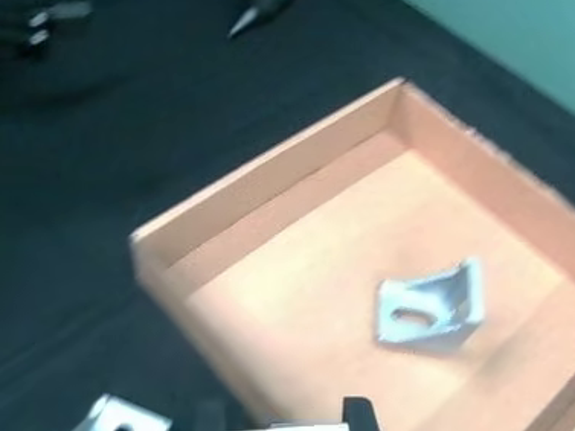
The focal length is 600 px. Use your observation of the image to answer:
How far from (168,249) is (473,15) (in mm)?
629

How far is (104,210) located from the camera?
342mm

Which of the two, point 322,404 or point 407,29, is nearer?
point 322,404

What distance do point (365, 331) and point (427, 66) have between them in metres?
0.23

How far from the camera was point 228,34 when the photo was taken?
17.83 inches

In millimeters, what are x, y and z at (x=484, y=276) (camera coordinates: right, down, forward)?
(111, 35, 352)

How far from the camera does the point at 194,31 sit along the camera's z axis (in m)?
0.45

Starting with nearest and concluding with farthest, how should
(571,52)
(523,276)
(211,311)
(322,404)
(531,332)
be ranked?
1. (322,404)
2. (211,311)
3. (531,332)
4. (523,276)
5. (571,52)

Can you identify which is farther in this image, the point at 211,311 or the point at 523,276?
the point at 523,276

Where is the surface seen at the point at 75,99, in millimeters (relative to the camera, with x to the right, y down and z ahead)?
(-142, -77, 390)

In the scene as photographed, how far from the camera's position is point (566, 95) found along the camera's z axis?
0.75 meters

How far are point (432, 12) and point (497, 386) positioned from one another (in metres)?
0.64

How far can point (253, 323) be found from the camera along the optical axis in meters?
0.31

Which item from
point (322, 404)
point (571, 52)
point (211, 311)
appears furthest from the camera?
point (571, 52)

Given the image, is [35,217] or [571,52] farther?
[571,52]

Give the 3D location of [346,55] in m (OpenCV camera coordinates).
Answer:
(0.044, -0.121, 0.457)

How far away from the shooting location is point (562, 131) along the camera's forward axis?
437 mm

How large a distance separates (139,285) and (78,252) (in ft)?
0.13

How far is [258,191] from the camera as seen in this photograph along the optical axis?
344 millimetres

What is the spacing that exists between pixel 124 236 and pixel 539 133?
0.963 ft

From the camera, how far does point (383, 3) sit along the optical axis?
1.645ft

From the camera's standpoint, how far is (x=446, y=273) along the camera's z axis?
313mm

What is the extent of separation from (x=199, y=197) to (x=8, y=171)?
0.422 feet
